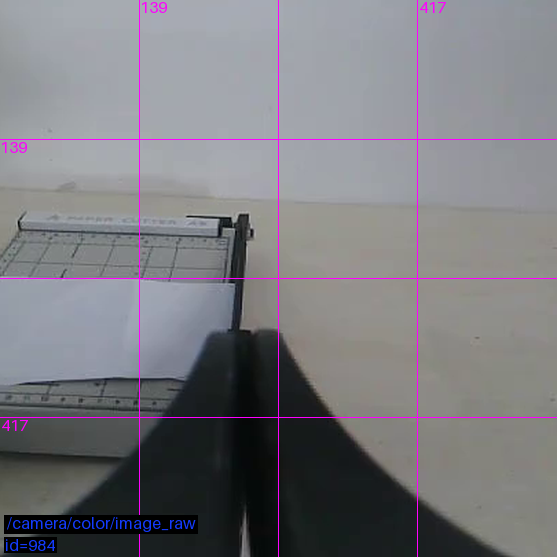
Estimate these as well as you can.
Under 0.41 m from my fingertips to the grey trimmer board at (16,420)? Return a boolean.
True
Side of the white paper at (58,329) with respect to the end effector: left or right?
left
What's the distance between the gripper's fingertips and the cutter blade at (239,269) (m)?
0.386
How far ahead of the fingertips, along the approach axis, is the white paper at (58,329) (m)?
0.278
